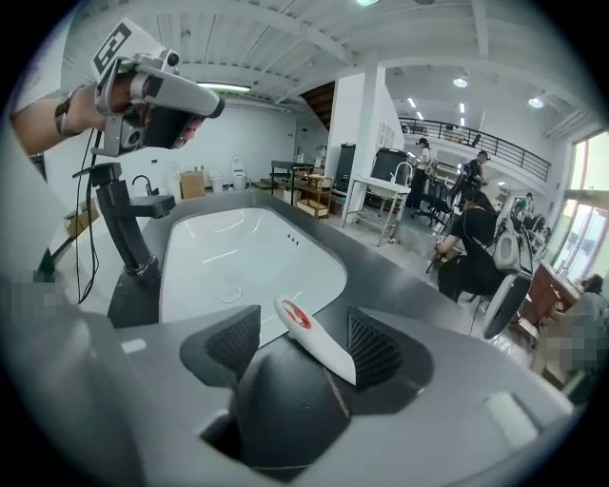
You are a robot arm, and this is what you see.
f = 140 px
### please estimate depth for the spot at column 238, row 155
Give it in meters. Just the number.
3.99

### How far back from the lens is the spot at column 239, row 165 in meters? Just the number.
4.00

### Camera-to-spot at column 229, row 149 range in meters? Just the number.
3.75

